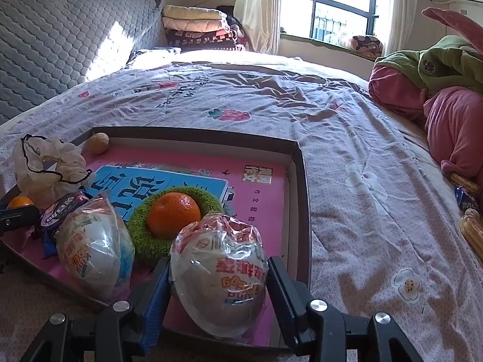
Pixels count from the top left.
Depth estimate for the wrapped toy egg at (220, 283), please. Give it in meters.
Roughly 0.088 meters.
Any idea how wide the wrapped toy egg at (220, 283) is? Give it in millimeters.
Roughly 43 millimeters.
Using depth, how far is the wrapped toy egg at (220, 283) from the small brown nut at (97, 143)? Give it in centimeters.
Roughly 28.1 centimeters.
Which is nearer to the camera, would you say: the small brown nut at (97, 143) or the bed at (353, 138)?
The small brown nut.
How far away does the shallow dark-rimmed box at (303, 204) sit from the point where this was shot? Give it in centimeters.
Roughly 17.0 centimeters.
